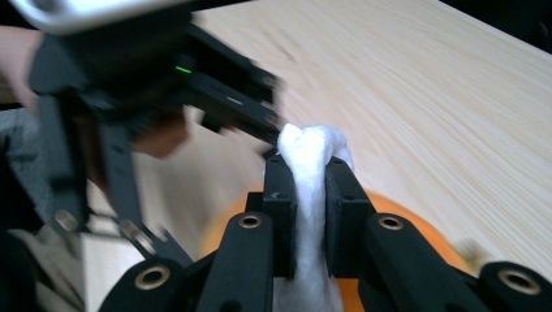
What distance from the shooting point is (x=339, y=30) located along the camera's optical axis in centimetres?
42.9

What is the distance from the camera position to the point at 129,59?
11.5 centimetres

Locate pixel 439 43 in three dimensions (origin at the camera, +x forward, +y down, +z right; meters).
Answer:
(0.409, -0.164, 0.238)

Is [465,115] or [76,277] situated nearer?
[76,277]

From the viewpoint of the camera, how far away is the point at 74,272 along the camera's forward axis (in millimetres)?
284

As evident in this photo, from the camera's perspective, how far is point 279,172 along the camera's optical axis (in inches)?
3.53

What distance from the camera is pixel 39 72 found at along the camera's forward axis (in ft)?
0.37

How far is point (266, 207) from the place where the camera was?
7.5 centimetres

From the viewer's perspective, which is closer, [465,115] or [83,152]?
[83,152]

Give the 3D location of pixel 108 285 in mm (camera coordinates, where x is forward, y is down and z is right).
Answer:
(190, 88, -113)

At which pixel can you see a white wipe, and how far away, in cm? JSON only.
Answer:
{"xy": [310, 156], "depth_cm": 9.2}

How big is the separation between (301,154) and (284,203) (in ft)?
0.08

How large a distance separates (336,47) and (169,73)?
31.9cm

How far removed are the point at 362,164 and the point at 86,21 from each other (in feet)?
0.75

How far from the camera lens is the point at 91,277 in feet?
0.63

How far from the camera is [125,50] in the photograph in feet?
0.36

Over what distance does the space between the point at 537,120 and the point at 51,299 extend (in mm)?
520

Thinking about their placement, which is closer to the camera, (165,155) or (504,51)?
(165,155)
